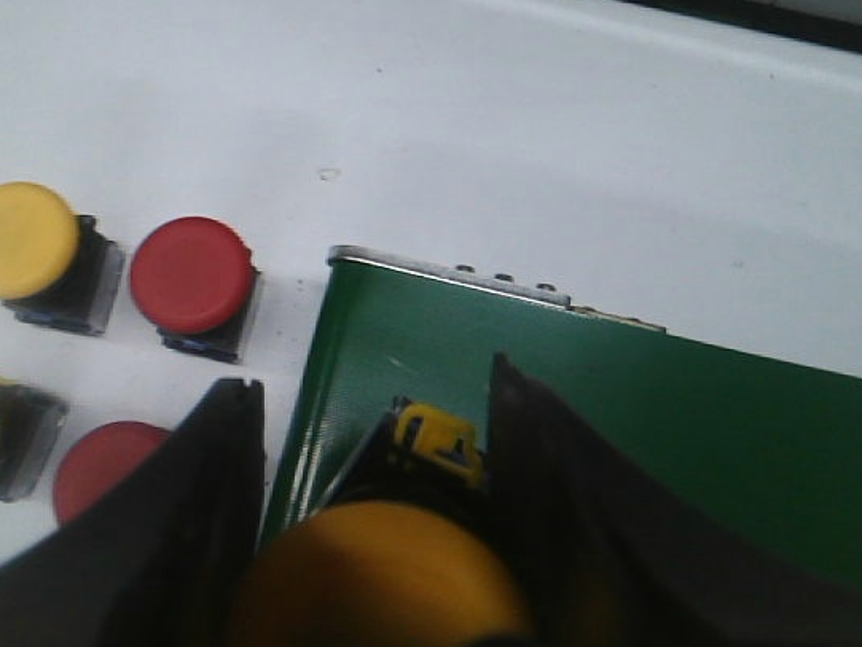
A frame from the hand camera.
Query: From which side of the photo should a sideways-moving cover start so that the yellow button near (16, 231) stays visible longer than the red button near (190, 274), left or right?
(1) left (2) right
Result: (2)
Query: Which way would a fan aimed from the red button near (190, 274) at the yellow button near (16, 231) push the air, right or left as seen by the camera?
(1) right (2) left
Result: (2)
